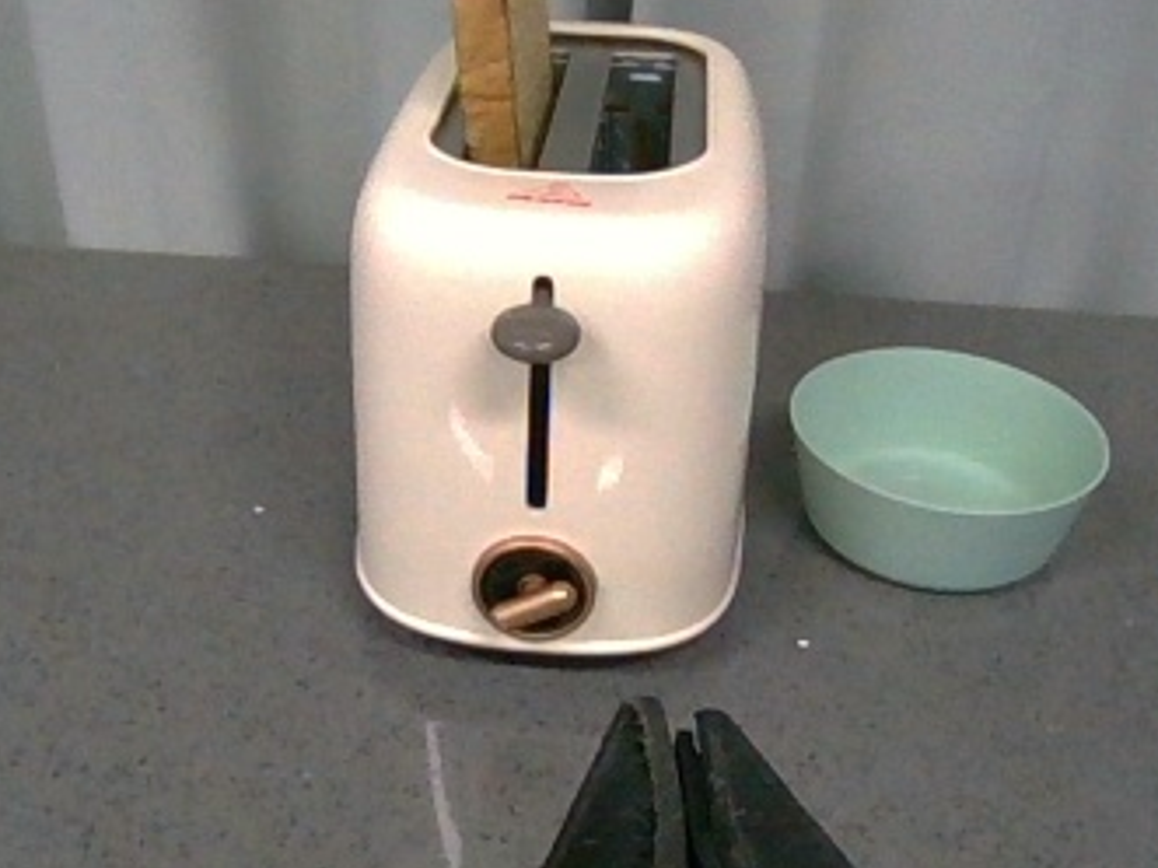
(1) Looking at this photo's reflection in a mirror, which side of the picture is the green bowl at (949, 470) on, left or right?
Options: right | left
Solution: left
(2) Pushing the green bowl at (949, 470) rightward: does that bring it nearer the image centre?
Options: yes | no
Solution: no
